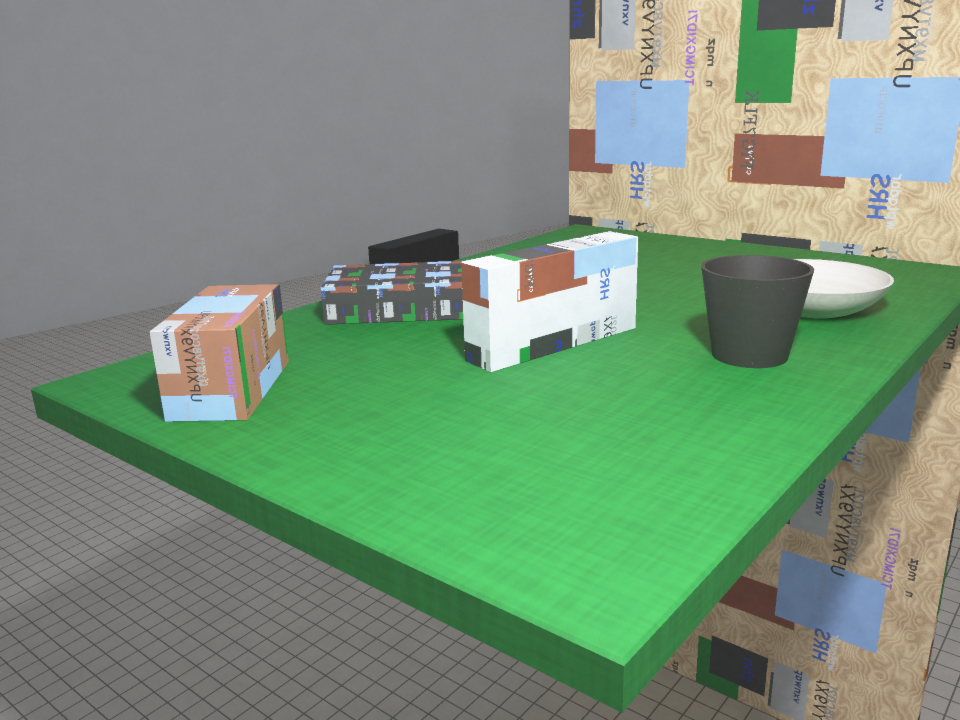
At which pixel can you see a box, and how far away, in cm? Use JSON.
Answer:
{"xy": [548, 298], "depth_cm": 73.1}

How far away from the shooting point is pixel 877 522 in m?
1.15

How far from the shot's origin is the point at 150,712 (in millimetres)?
1406

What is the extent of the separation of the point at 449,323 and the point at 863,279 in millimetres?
430

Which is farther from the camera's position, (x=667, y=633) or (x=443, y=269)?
(x=443, y=269)

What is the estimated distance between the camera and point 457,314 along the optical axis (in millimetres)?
858

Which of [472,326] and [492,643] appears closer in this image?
[492,643]

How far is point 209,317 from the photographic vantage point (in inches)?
25.12

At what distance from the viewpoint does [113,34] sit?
341.4 centimetres

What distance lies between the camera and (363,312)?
85.5 centimetres

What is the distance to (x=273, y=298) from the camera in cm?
70.9

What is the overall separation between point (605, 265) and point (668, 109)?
0.51 meters

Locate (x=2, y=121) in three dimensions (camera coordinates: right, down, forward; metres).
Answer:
(-1.845, -0.921, 3.236)

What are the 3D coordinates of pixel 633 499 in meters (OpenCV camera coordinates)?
(0.092, 0.084, 0.502)

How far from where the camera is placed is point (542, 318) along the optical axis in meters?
0.73

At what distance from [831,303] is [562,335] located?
0.848 ft

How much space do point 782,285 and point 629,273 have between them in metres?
0.16

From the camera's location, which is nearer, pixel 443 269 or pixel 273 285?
pixel 273 285
